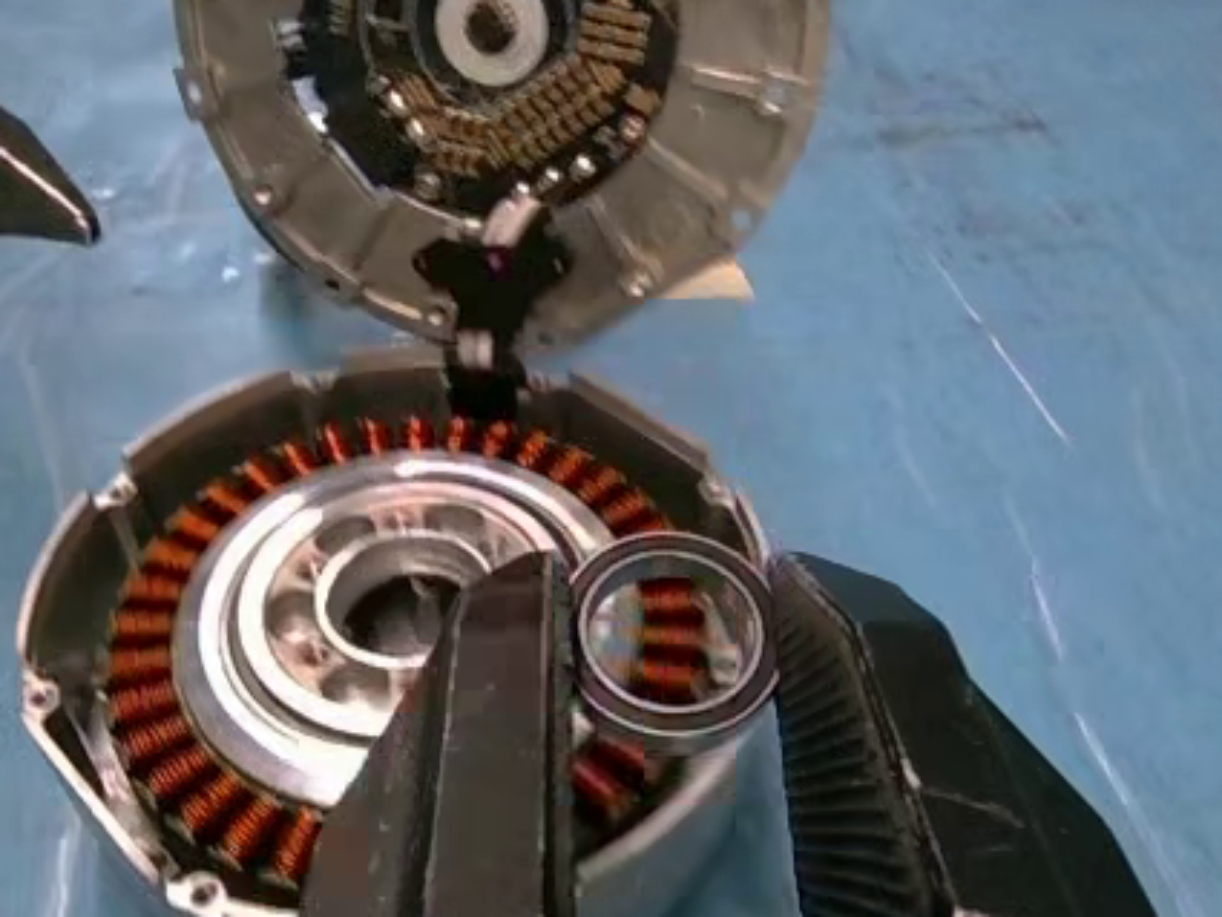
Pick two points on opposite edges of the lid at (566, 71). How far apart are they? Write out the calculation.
Physical size ≈ 9.5 cm
Opposite edges: (179, 71), (820, 71)
Size in the image = 820 - 179 = 641 px
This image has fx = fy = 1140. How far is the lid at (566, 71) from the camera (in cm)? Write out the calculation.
Depth = focal length · physical size / size in the image = 1140 · 9.5 / 641 = 16.9 cm
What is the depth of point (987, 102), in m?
0.324
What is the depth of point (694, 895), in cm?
15.5
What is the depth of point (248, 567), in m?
0.154
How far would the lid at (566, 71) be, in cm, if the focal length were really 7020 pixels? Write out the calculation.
Depth = focal length · physical size / size in the image = 7020 · 9.5 / 641 = 104.0 cm
